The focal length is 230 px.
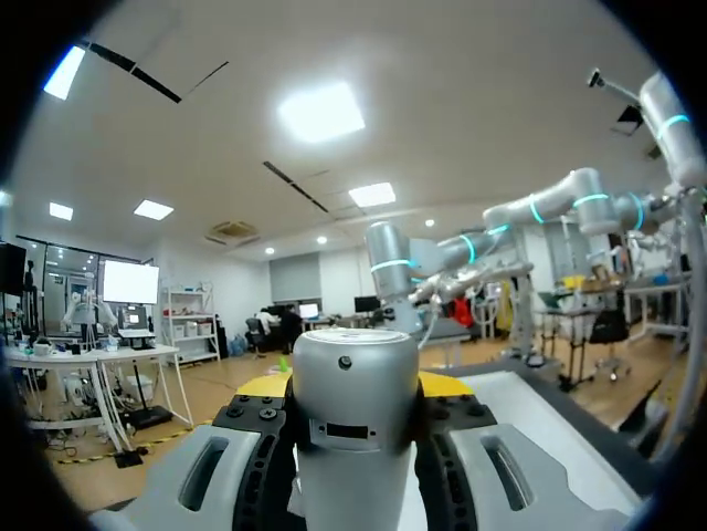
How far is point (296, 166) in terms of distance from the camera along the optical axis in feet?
8.10

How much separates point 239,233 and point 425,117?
12.796 feet

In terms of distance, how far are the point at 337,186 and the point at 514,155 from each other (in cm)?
246.4

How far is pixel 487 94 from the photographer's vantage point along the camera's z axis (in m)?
1.39

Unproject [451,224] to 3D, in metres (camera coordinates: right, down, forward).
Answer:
(1.936, -1.041, 4.586)

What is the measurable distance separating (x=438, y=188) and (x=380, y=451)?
3675mm

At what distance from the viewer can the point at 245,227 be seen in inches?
154.74

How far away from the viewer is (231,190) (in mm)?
2664

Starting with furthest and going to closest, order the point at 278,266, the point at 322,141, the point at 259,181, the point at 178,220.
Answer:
the point at 278,266
the point at 178,220
the point at 259,181
the point at 322,141

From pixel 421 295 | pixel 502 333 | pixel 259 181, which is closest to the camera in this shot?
pixel 421 295

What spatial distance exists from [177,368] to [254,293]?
405.6 centimetres

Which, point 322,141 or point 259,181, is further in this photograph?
point 259,181

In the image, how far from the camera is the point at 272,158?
2.23 meters

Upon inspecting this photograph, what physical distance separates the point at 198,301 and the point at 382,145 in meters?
4.61

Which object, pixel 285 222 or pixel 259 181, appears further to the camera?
pixel 285 222

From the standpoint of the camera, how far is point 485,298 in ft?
15.33

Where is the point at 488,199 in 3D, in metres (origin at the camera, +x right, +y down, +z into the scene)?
(2.339, -1.332, 3.615)

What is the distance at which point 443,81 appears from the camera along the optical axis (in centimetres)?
133.2

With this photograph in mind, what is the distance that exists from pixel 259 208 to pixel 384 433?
3.79 metres

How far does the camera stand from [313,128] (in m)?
1.78

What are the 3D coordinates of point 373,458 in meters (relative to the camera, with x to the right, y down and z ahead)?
(0.005, 0.066, 0.065)

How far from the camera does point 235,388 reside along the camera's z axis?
2490mm

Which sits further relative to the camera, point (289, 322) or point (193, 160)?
point (289, 322)
